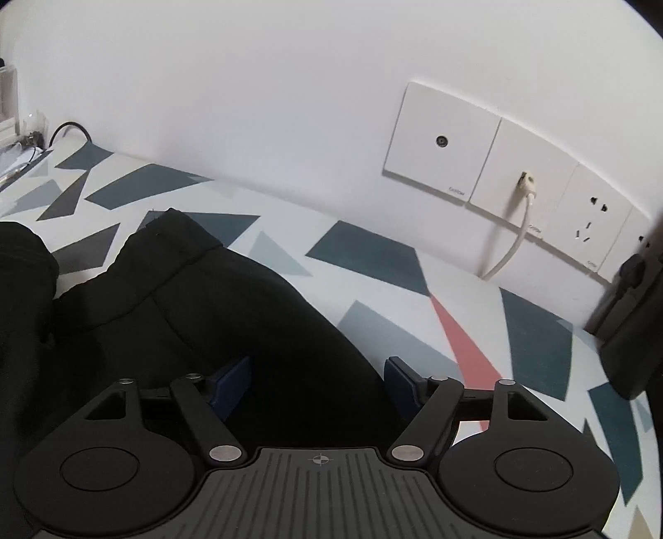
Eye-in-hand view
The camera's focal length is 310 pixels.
point 127,231 depth value: 24.5 cm.
point 173,96 depth from viewpoint: 30.2 cm.
front-most of point 529,132, point 105,443: Point 105,443.
point 223,74 vs point 476,141 nearer camera: Point 476,141.
